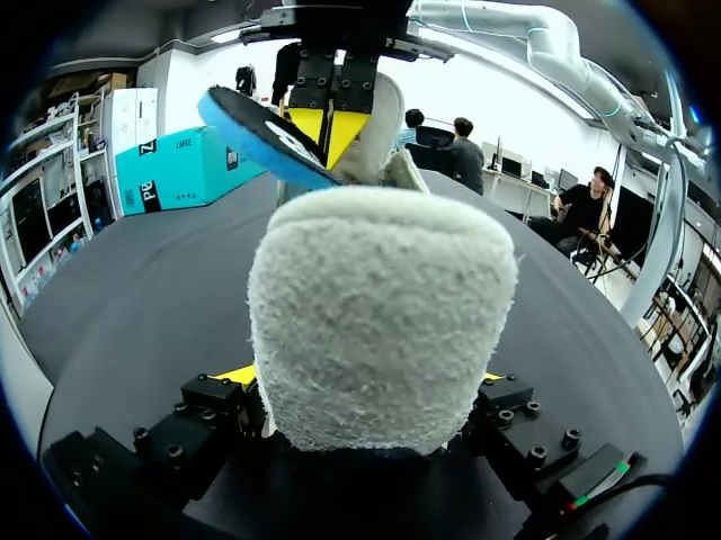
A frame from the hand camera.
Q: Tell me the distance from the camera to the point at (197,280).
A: 18.9 centimetres
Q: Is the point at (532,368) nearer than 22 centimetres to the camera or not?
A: Yep
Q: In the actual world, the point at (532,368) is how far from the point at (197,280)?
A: 29.6 centimetres
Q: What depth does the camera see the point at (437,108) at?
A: 248.7 centimetres
